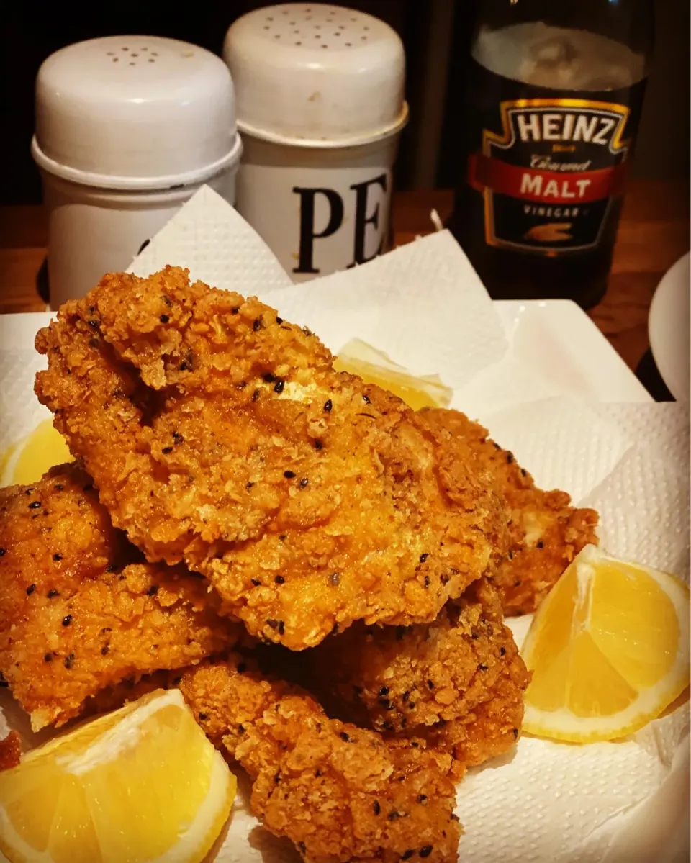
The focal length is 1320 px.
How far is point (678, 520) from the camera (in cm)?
39.5
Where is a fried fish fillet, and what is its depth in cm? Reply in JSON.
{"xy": [263, 461], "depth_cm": 33.1}
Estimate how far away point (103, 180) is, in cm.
44.8
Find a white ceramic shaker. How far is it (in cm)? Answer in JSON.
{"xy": [127, 147], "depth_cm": 44.4}
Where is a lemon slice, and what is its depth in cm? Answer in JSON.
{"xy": [604, 651], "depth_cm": 36.2}
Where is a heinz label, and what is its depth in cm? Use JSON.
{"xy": [551, 163], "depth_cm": 47.9}
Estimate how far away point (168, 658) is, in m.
0.338
